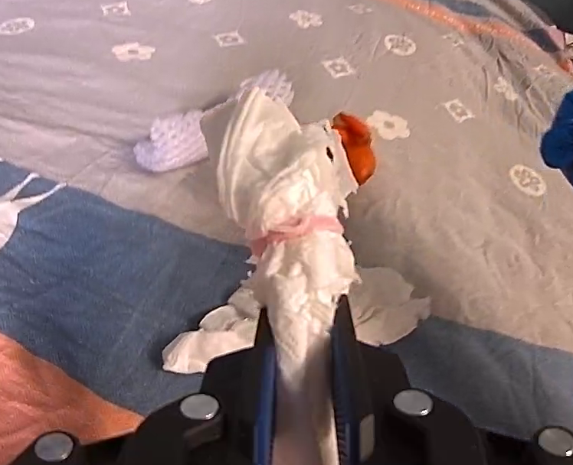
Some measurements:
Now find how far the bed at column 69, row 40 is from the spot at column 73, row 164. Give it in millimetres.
About 226 mm

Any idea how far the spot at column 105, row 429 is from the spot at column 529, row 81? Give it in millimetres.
About 672 mm

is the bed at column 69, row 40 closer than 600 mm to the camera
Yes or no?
Yes

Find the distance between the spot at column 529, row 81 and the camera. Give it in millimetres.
About 597 mm

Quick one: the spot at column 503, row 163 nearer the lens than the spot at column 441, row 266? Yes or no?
No

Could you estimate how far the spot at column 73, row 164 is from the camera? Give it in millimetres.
About 320 mm

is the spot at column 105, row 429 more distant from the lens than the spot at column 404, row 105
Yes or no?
No

